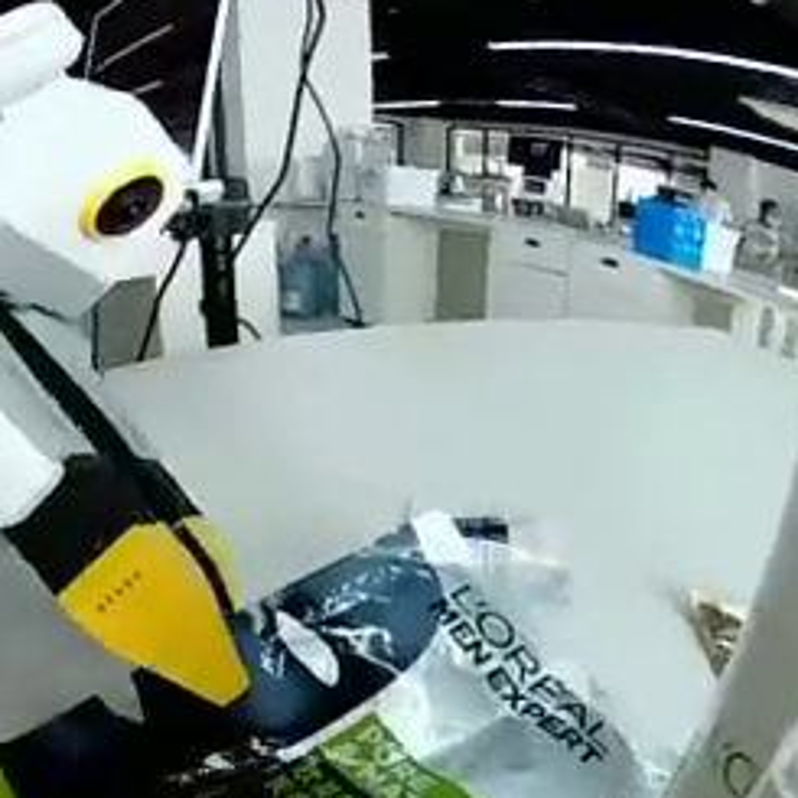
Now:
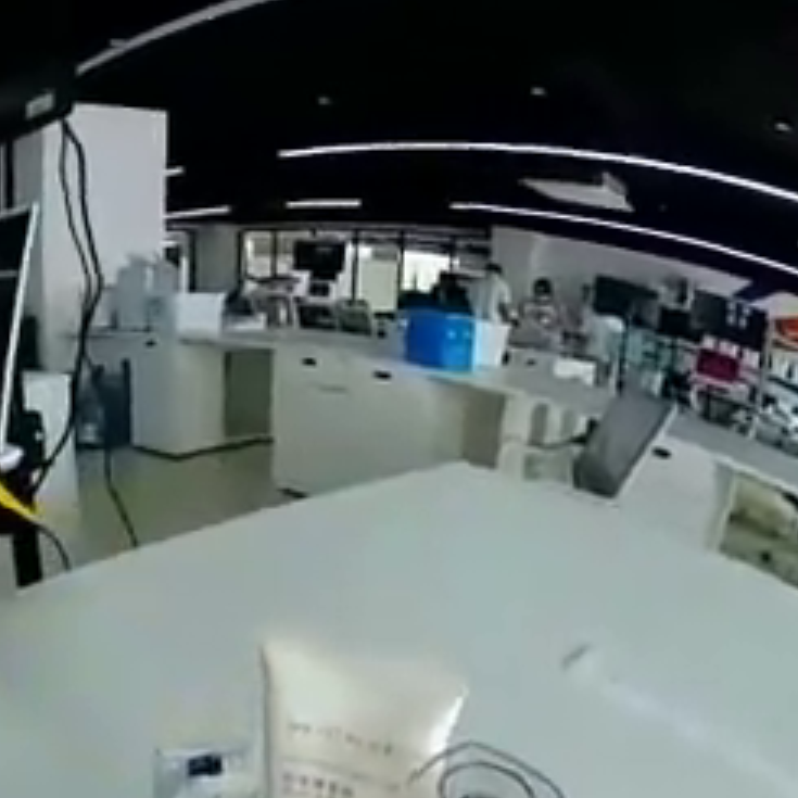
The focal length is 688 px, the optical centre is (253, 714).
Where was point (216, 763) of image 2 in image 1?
[499, 529]
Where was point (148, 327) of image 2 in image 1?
[358, 198]
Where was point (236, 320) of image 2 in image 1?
[450, 201]
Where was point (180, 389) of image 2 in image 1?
[391, 263]
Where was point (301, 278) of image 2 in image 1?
[514, 175]
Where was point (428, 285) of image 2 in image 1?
[645, 197]
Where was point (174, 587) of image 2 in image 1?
[415, 359]
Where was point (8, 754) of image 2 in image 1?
hidden
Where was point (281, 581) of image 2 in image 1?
[550, 373]
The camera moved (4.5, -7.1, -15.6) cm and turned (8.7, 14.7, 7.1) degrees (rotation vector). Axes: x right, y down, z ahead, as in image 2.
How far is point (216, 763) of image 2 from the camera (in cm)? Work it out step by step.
Match in image 1: (499, 529)
Lens distortion: too large to triangulate
Estimated depth ≈ 43.4 cm
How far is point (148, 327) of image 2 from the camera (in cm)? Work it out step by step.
Match in image 1: (358, 198)
Lens distortion: too large to triangulate
Estimated depth ≈ 332.2 cm
